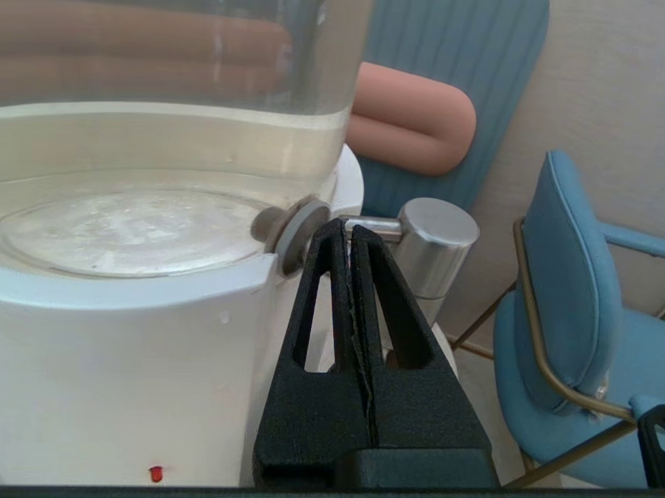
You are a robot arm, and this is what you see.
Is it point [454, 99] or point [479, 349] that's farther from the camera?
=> Point [479, 349].
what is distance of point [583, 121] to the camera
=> 104.6 centimetres.
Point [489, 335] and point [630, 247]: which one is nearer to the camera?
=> Point [630, 247].
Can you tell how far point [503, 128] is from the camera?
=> 108.8 centimetres.
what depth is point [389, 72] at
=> 105.8 centimetres.
